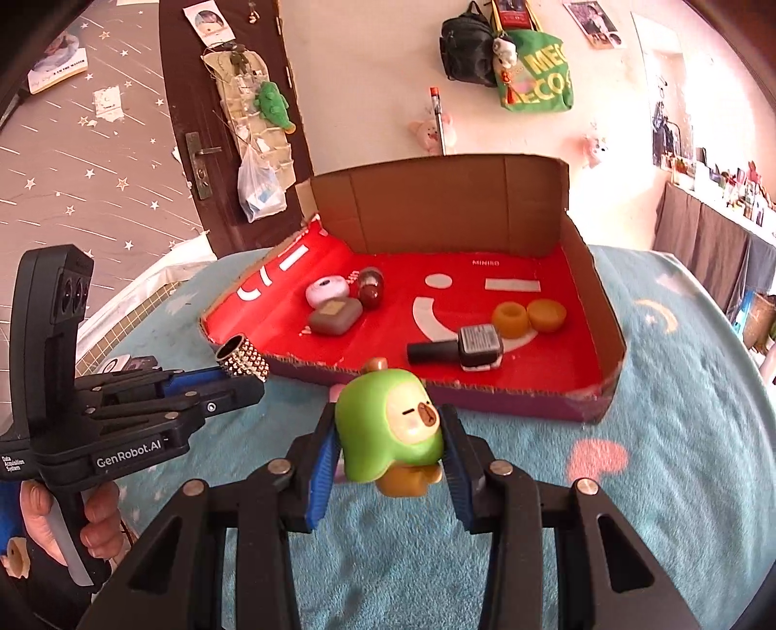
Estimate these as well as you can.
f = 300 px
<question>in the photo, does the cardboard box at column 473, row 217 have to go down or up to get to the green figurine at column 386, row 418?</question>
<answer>down</answer>
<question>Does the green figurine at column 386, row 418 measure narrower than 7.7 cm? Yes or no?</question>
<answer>yes</answer>
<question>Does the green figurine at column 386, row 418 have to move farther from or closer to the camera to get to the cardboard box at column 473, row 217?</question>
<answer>farther</answer>
